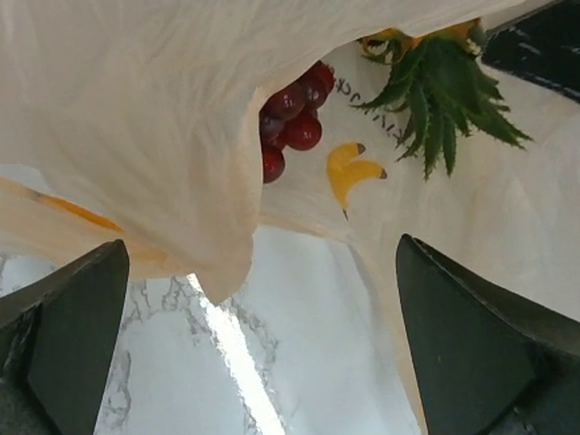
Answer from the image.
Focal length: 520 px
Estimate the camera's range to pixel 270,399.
27.9 cm
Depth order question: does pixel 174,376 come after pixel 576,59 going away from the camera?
yep
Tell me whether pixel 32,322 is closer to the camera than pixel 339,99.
yep
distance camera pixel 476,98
26.8 cm
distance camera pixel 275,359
28.2 cm
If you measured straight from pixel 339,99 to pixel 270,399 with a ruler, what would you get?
17.5 cm
